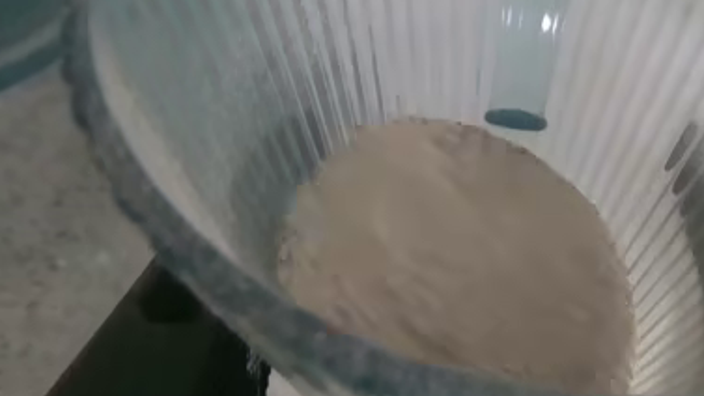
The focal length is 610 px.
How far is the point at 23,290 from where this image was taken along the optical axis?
19.5cm

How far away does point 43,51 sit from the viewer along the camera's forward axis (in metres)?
0.114

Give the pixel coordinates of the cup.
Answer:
[633,32]

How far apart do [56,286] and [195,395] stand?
5.75 inches

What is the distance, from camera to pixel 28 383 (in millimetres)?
197

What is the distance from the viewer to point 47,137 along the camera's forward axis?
19.8cm

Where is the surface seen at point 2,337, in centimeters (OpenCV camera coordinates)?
(-9.9, 4.0, 19.1)

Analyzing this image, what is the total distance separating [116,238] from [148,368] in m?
0.150

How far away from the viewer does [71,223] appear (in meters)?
0.206

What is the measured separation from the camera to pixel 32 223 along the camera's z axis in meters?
0.196

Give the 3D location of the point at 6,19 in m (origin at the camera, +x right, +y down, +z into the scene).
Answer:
(-0.063, -0.033, 0.119)

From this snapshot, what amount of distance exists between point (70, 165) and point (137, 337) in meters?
0.140

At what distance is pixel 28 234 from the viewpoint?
195 mm

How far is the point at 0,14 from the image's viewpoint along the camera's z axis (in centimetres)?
12.1
